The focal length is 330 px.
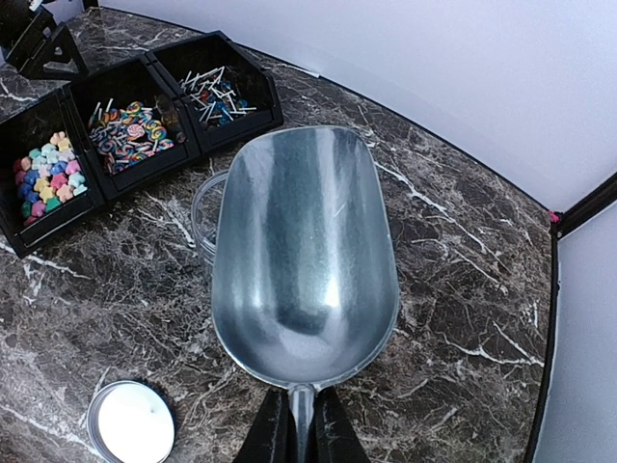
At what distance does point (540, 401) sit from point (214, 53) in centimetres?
69.2

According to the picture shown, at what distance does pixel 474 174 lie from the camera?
0.491 m

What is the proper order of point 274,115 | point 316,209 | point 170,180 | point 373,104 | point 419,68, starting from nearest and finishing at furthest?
point 316,209 → point 170,180 → point 274,115 → point 419,68 → point 373,104

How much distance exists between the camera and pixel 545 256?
444 millimetres

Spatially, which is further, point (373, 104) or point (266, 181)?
point (373, 104)

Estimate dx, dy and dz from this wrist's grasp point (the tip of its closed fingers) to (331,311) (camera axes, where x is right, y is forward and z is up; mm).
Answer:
(11, 18, 24)

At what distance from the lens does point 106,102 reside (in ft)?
1.240

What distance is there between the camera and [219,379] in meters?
0.284

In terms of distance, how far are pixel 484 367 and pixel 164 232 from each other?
0.409m

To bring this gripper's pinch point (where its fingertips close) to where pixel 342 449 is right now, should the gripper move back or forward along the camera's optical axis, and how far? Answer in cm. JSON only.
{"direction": "back", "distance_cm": 3.3}

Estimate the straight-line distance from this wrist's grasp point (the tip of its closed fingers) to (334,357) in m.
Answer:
0.017

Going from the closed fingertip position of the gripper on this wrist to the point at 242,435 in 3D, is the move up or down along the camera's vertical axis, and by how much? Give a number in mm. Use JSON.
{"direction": "down", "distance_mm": 136}

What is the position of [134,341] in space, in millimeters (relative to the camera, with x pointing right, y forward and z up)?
(-161, 283, -107)

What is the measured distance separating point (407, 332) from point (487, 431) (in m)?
0.167

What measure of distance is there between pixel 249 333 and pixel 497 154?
577 millimetres

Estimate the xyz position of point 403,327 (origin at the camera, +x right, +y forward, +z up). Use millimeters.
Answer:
(115, 344, -106)

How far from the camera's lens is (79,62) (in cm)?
27.7

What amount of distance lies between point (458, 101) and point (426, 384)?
16.94 inches

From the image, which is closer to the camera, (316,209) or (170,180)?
(316,209)

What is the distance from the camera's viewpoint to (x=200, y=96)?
426mm

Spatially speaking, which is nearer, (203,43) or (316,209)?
(316,209)

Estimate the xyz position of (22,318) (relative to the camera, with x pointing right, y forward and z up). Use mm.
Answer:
(-298, 260, -93)

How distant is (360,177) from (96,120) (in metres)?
0.405

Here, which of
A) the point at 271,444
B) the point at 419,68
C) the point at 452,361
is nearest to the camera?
the point at 271,444

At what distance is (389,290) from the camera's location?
0.339ft

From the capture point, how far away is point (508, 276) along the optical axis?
16.06 inches

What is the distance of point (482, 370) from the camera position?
1.095 ft
